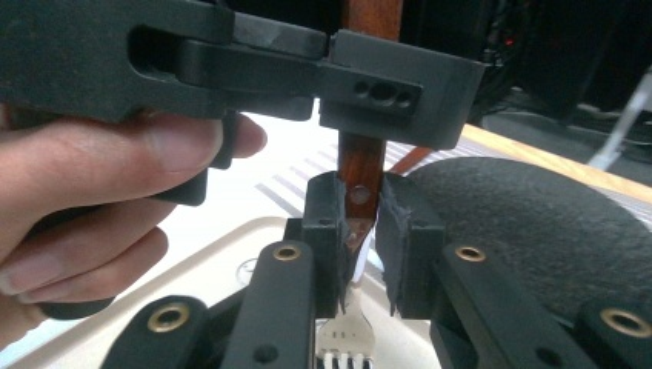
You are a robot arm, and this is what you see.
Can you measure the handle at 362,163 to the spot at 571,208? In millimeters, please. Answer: 299 millimetres
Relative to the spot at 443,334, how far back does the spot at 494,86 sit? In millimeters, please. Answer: 1665 millimetres
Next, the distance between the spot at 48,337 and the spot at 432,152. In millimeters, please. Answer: 387 millimetres
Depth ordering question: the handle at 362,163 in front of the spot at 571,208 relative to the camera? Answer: Yes
